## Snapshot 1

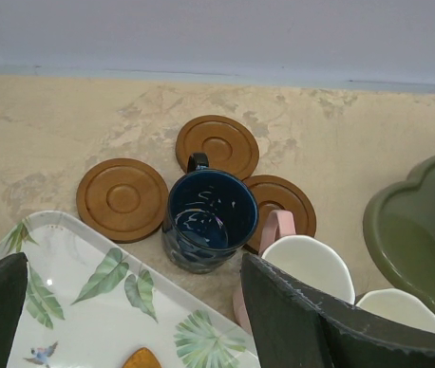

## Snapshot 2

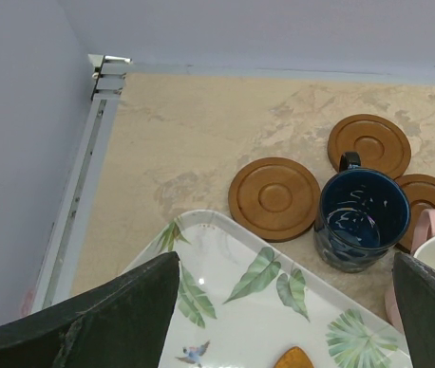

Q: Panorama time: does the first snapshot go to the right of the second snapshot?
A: Yes.
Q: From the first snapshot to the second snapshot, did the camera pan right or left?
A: Left.
